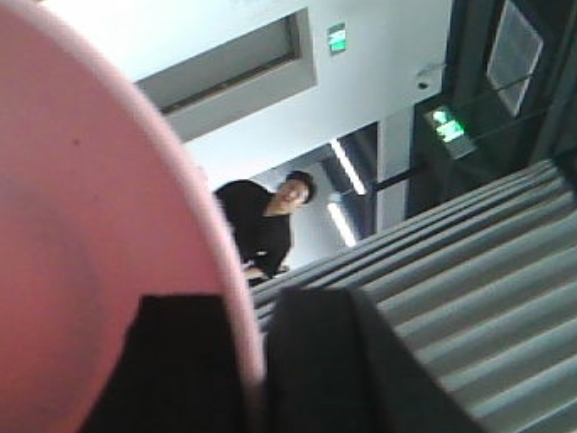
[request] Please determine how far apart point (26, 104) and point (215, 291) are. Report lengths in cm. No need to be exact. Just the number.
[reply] 4
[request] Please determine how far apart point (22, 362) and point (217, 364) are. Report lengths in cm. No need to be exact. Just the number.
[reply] 7
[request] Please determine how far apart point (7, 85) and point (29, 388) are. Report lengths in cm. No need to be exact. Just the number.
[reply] 6
